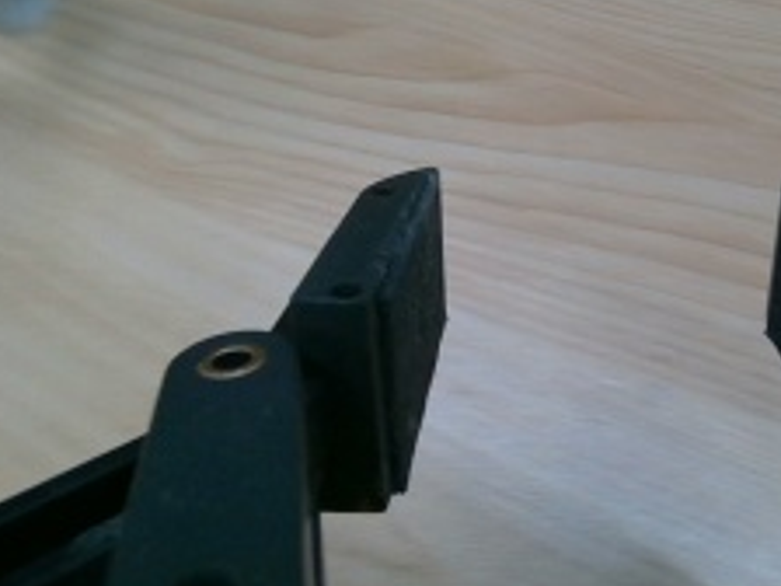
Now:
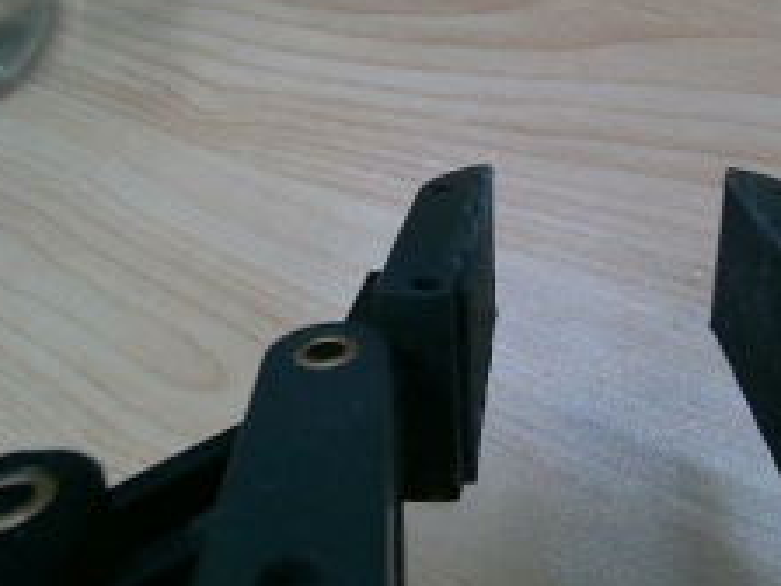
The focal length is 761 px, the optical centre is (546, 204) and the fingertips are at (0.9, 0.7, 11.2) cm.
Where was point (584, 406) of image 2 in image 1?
[561, 477]
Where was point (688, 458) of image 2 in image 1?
[660, 531]
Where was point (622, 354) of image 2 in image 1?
[596, 427]
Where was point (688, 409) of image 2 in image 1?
[660, 483]
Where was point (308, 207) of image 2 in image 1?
[282, 266]
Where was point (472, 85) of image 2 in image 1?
[448, 153]
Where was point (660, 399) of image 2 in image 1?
[634, 472]
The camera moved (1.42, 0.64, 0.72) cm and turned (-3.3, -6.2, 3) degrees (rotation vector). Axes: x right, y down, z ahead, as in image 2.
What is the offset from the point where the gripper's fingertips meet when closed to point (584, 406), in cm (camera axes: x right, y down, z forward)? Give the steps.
Same point in image 1: (561, 477)
Lens distortion: small
Corrected for the turn = (561, 477) rotated by (3.3, 6.2, -3) degrees = (656, 427)
Shift in x = 656 − 584 = 72 px
Pixels from centre = 656 − 546 = 110 px
Depth = (focal length × move right − pixels from centre × move ahead) ÷ shift = (761 × 1.42 − 110 × 0.72) ÷ 72 = (1080.62 − 79.2) ÷ 72 = 1001.42 ÷ 72 = 13.9 cm
Right of the camera = (x − centre x) × depth ÷ focal length = (584 − 546) × 13.9 ÷ 761 = 0.7 cm
Down from the camera = (y − centre y) × depth ÷ focal length = (406 − 204) × 13.9 ÷ 761 = 3.7 cm
Offset = (right, down, depth) − fingertips = (0.7, 3.7, 13.9) − (0.9, 0.7, 11.2) = (-0.2, 3.0, 2.7) cm
Would the fingertips close on that exact spot? no
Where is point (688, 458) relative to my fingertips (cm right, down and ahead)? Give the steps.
Same point in image 1: (660, 531)
Lens distortion: small
Corrected for the turn = (660, 531) rotated by (3.3, 6.2, -3) degrees = (758, 479)
Shift in x = 758 − 688 = 70 px
Pixels from centre = 758 − 546 = 212 px
Depth = (focal length × move right − pixels from centre × move ahead) ÷ shift = (761 × 1.42 − 212 × 0.72) ÷ 70 = (1080.62 − 152.64) ÷ 70 = 927.98 ÷ 70 = 13.3 cm
Right of the camera = (x − centre x) × depth ÷ focal length = (688 − 546) × 13.3 ÷ 761 = 2.5 cm
Down from the camera = (y − centre y) × depth ÷ focal length = (458 − 204) × 13.3 ÷ 761 = 4.4 cm
Offset = (right, down, depth) − fingertips = (2.5, 4.4, 13.3) − (0.9, 0.7, 11.2) = (1.6, 3.7, 2.1) cm
Would the fingertips close on that exact spot? no
